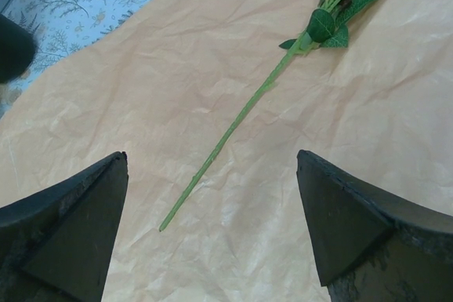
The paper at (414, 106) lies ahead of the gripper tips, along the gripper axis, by 10.3 centimeters.
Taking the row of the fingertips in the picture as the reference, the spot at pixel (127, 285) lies below it.
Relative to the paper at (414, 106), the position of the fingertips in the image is lower.
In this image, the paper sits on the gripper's right.
